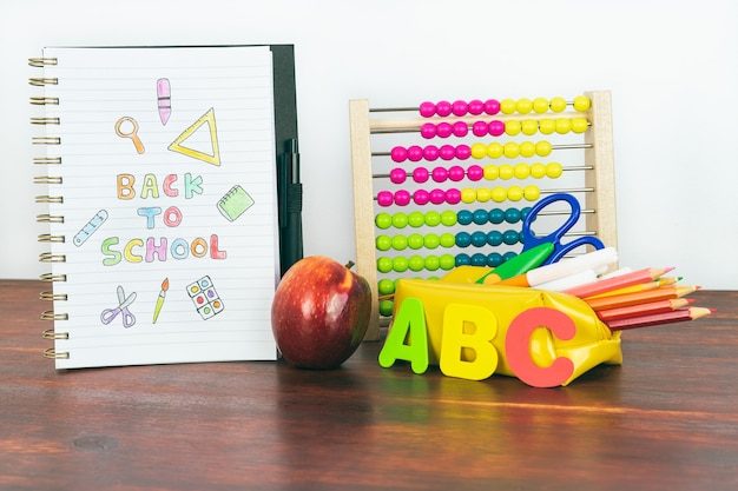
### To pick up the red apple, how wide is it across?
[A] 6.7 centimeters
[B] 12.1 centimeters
[A] 6.7 centimeters

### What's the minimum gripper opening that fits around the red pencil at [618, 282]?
0.8 centimeters.

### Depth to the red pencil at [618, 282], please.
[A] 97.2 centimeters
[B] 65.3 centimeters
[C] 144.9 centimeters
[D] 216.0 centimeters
[A] 97.2 centimeters

